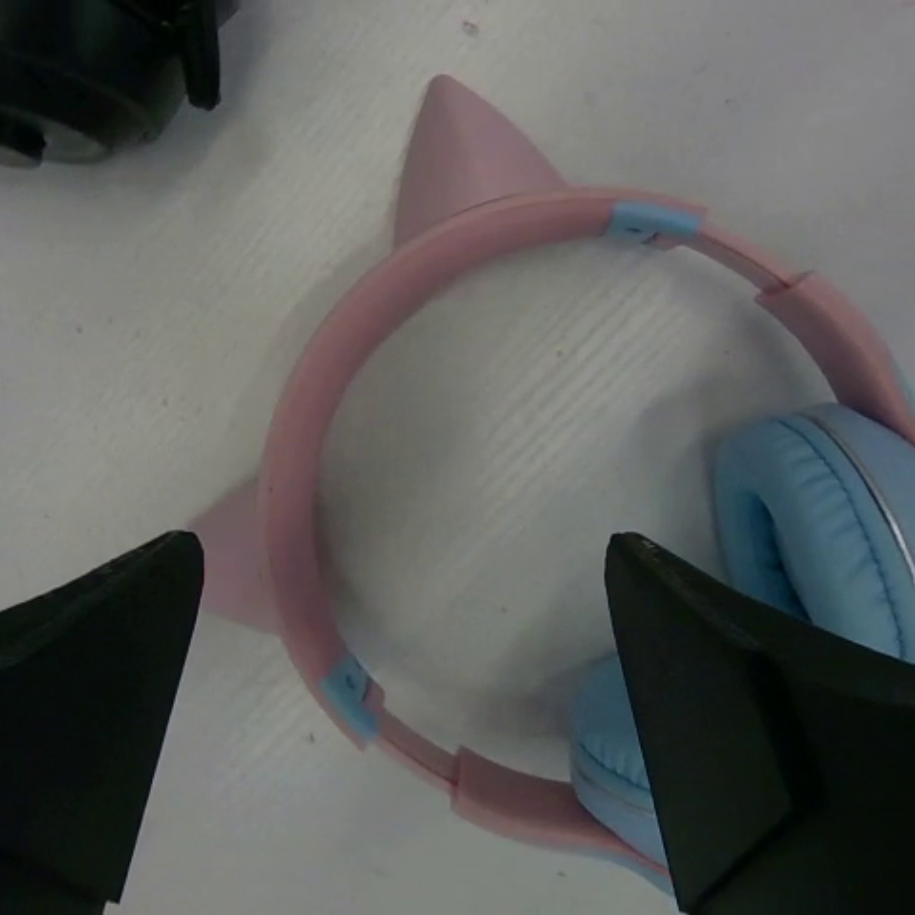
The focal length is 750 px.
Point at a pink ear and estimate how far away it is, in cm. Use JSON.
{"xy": [237, 595], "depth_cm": 23.2}
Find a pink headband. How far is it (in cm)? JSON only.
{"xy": [473, 220], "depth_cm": 18.8}
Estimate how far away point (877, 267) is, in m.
0.229
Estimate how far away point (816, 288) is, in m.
0.190
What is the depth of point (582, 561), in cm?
24.1
